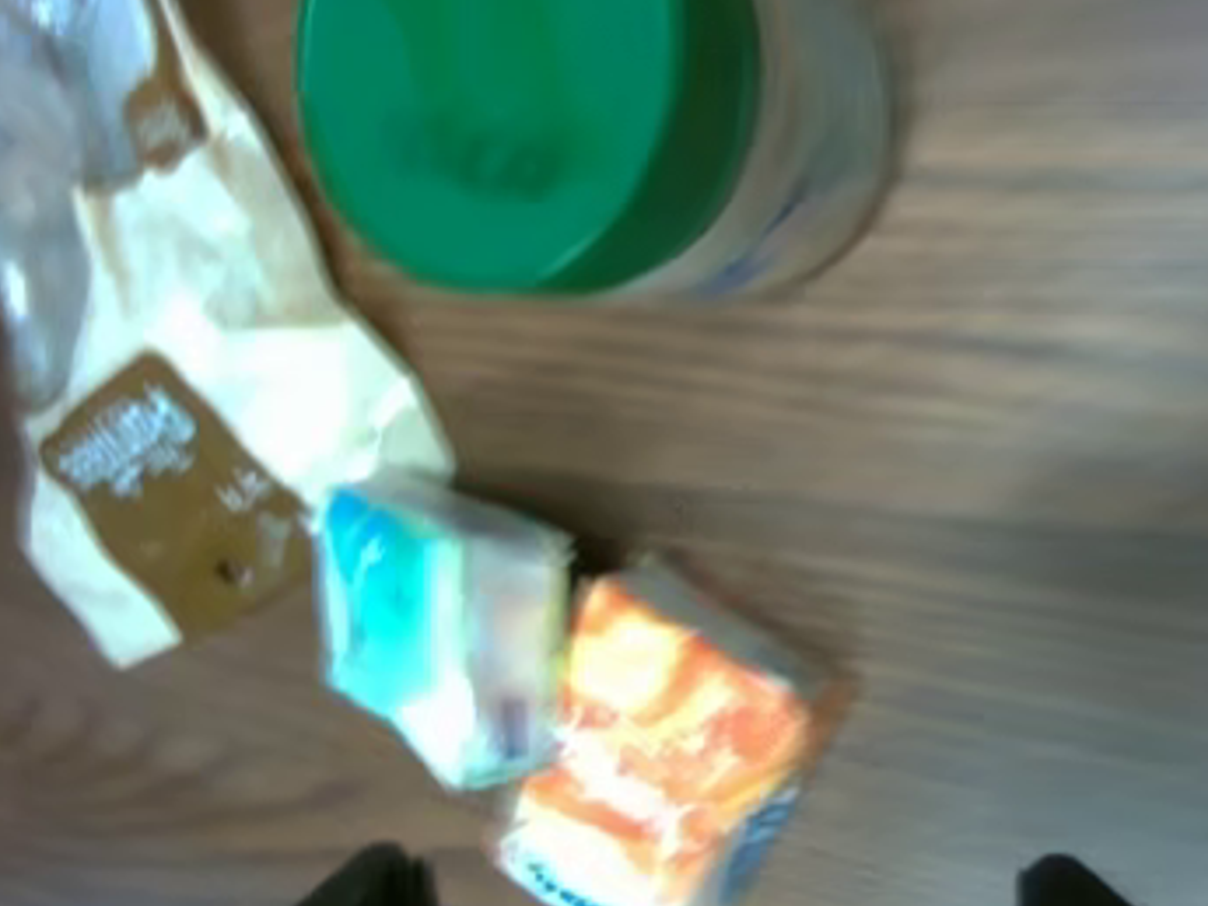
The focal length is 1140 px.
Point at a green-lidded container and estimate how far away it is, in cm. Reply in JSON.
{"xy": [600, 127], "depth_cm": 14.6}
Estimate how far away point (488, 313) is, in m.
0.263
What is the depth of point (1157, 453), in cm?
20.2
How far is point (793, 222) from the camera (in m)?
0.186
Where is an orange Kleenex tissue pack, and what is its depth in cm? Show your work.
Location: (646, 816)
Opposite edges: (563, 709), (773, 843)
Size in pixels = √((773 - 563)² + (843 - 709)²) = 249 px
Real size ≈ 5.2 cm
Depth = focal length · real size / size in pixels = 1140 · 5.2 / 249 = 23.8 cm
